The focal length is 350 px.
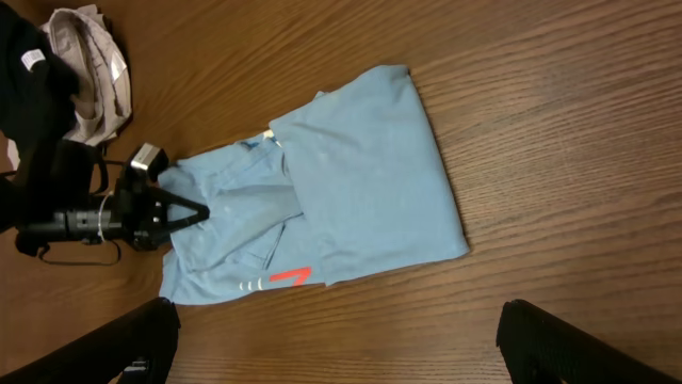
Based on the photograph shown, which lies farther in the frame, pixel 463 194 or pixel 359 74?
pixel 359 74

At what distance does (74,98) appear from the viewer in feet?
1.820

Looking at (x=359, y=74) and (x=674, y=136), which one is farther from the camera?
(x=359, y=74)

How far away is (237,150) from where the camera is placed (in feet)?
1.423

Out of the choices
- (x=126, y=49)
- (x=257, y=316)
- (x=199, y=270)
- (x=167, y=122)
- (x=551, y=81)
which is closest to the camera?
(x=551, y=81)

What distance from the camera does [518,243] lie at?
298 millimetres

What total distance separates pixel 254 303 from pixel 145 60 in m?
0.446

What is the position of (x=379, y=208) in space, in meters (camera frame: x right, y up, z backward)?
(0.041, -0.018, -0.339)

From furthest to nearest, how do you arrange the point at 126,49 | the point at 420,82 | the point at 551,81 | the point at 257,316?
the point at 126,49, the point at 257,316, the point at 420,82, the point at 551,81

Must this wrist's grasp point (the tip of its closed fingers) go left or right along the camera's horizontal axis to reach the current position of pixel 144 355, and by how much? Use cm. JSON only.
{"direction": "left", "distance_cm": 4.5}

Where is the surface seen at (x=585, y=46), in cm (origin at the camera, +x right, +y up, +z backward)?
(20.6, 12.0, -28.5)

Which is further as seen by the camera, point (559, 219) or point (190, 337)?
point (190, 337)

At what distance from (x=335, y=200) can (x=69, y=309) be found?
1.997ft

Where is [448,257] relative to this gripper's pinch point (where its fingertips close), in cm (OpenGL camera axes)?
(10.0, -2.6, -21.8)

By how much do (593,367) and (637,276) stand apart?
0.269 meters

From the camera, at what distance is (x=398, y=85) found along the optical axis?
0.338 meters

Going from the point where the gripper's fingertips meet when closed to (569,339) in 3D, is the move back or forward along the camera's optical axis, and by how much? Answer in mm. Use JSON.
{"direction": "back", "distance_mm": 26}

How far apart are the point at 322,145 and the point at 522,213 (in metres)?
0.200

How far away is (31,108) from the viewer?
1.811ft

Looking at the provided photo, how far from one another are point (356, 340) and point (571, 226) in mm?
230

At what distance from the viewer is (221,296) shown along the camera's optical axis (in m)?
0.448

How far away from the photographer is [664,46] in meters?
0.261

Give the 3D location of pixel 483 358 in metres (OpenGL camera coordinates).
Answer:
(0.129, -0.149, -0.304)

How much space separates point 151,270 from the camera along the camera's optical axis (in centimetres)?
53.0

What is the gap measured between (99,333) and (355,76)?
1.177 ft

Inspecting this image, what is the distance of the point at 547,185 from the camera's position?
0.291 meters

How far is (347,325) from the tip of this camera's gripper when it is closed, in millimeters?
295
